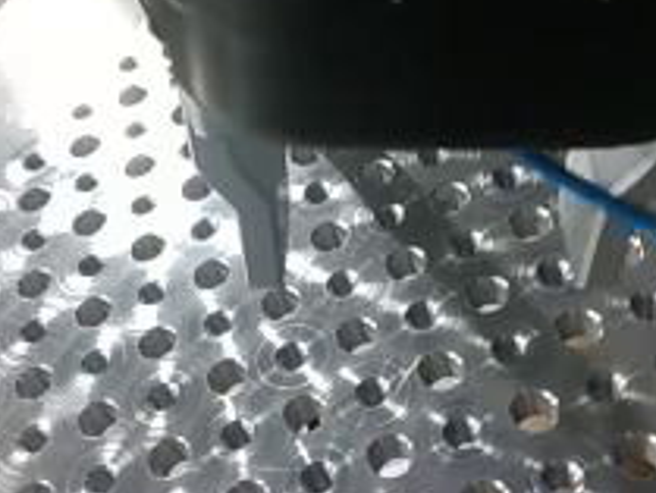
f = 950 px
(1) What is the depth value of pixel x=10, y=177?
Solution: 25.6 cm.
(2) distance from camera to pixel x=236, y=334?
Solution: 20.7 cm.
(3) Report the depth value at pixel x=54, y=309.
Solution: 22.4 cm.
(4) Please give distance of pixel x=54, y=309 from pixel x=532, y=387.
Solution: 11.1 cm.
(5) Out of pixel x=120, y=48 and pixel x=532, y=387, which is closer in?
Solution: Pixel x=532, y=387.
